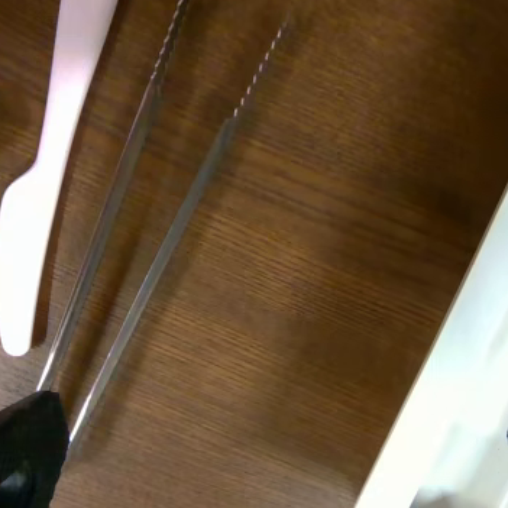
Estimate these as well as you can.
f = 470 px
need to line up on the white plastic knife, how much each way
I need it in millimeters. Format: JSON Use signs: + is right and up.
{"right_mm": -93, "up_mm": 42}
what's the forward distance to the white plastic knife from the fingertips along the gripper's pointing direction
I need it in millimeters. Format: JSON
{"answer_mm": 129}
